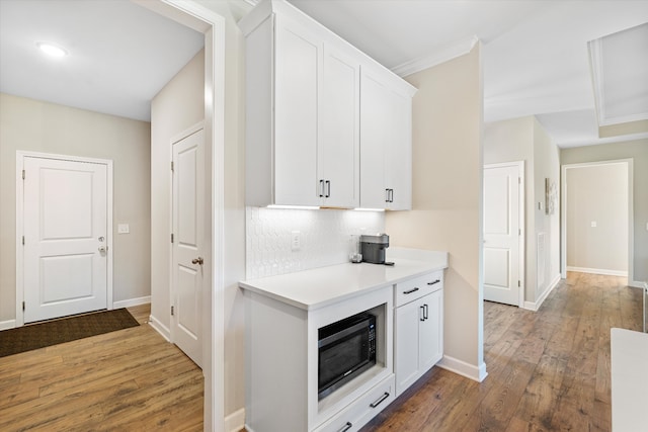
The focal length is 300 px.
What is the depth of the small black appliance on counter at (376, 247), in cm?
267.0
